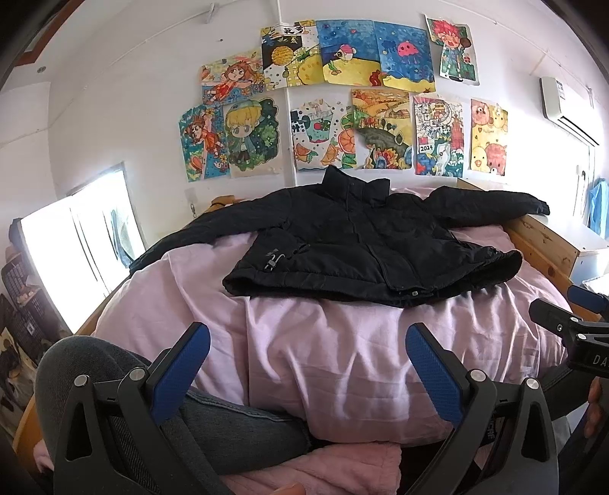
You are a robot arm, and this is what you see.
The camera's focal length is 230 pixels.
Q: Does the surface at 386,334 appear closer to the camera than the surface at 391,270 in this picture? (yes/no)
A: yes
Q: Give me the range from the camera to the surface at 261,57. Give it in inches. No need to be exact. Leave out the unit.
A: 26
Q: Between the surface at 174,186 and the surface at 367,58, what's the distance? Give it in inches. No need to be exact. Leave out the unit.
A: 39
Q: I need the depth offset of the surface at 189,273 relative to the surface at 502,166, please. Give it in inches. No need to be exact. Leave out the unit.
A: -17
